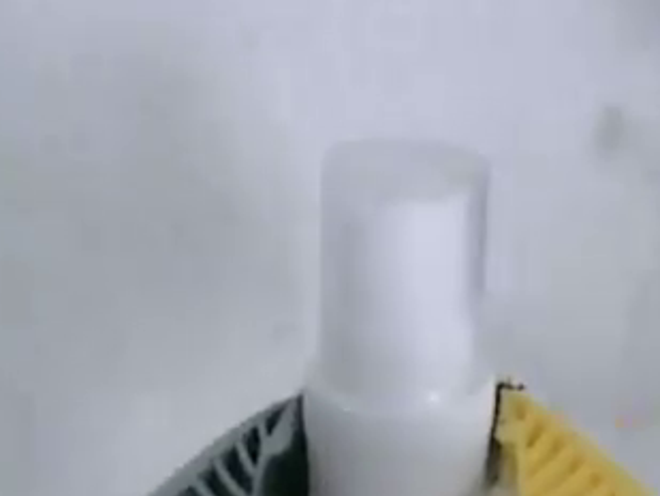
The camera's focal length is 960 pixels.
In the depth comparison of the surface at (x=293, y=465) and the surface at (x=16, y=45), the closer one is the surface at (x=293, y=465).
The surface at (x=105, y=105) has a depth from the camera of 0.21 meters.
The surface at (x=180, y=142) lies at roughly 0.21 meters from the camera.
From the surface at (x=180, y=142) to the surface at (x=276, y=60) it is 0.03 meters.
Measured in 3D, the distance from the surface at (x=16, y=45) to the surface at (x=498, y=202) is 0.11 meters.
